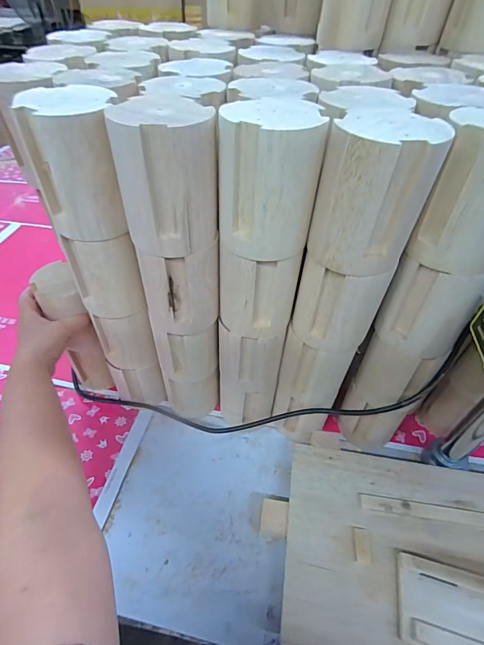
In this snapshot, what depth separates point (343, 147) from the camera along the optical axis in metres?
0.239

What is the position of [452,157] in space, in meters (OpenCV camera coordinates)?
(0.149, -0.116, 0.256)

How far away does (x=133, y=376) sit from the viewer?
1.528 feet

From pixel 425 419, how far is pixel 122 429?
1.497ft

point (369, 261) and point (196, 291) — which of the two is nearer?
point (369, 261)

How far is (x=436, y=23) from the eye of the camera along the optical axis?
44.1 centimetres

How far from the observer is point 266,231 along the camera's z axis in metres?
0.279

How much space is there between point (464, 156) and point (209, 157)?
17.8 centimetres

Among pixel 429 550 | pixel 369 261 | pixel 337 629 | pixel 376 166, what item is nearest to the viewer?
pixel 376 166

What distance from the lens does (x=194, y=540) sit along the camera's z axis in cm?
39.5

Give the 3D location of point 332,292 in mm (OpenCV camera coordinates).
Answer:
(82, -26, 317)

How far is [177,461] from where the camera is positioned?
0.469 m

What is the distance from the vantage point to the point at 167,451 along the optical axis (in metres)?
0.479

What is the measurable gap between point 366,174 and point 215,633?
0.444 metres

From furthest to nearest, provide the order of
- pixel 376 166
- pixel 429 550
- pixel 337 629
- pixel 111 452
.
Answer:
pixel 111 452 > pixel 429 550 > pixel 337 629 > pixel 376 166

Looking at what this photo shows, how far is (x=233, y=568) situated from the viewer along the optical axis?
377 mm

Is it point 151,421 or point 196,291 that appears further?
point 151,421

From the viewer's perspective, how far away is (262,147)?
238 mm

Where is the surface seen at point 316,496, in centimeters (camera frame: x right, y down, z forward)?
(9.1, 21.3, 40.8)

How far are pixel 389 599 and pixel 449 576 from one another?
0.067m

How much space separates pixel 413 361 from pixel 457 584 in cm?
23.4

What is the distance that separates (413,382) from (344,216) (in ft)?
0.724

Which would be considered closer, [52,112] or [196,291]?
[52,112]
